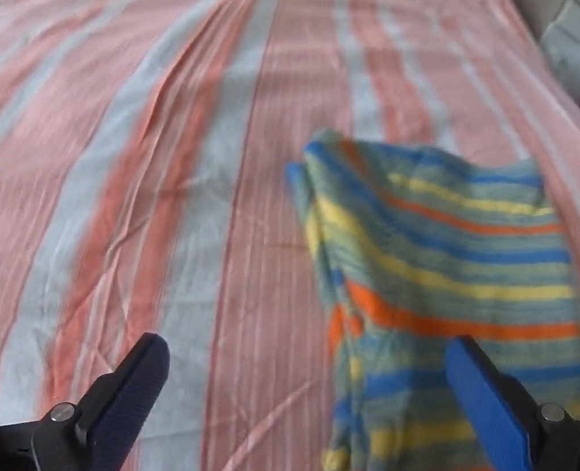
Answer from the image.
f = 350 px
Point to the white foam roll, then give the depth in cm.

Not in this picture

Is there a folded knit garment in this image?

Yes

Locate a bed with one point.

80,147

